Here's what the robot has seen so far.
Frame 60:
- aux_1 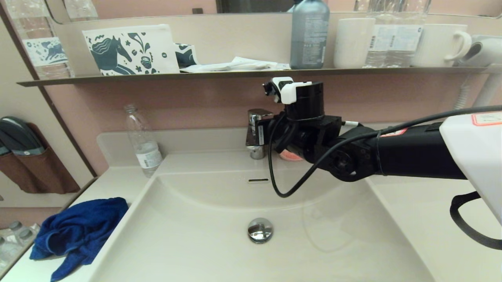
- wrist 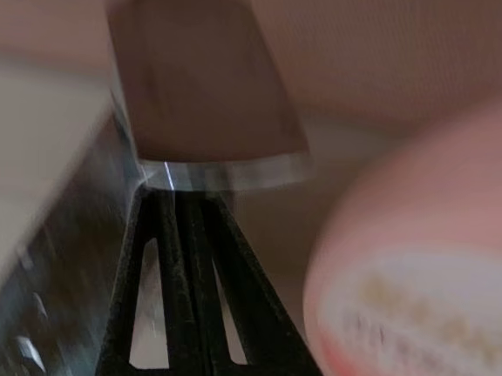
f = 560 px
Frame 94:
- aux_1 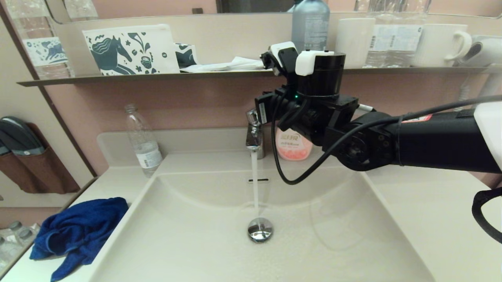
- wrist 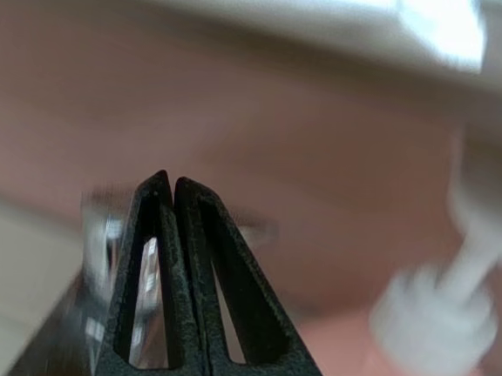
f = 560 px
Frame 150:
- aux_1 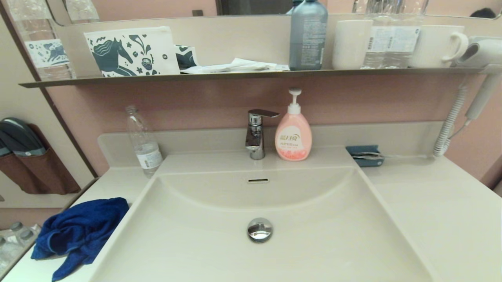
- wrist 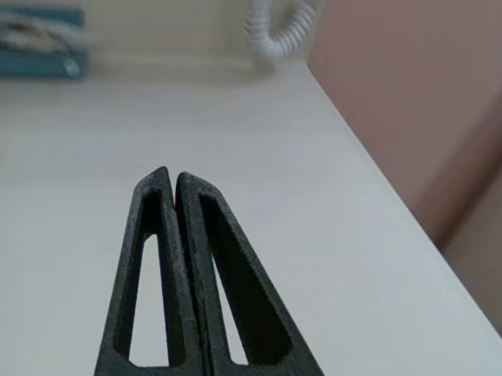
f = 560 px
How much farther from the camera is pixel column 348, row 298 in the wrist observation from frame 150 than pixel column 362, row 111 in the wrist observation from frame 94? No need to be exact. 17 cm.
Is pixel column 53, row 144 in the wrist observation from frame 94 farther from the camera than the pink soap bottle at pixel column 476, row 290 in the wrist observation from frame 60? Yep.
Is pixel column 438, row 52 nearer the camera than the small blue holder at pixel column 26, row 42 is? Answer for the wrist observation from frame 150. Nope.
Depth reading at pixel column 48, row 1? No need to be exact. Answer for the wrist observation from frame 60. ~23 cm.
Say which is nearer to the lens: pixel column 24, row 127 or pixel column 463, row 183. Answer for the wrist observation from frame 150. Pixel column 24, row 127.
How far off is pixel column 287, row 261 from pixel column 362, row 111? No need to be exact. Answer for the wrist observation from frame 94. ~9 cm.
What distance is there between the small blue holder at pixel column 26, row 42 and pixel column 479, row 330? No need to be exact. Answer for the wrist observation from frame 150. ~44 cm.
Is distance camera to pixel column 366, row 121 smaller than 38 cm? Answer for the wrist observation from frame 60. Yep.
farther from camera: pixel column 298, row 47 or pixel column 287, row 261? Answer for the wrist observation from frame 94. Pixel column 287, row 261.
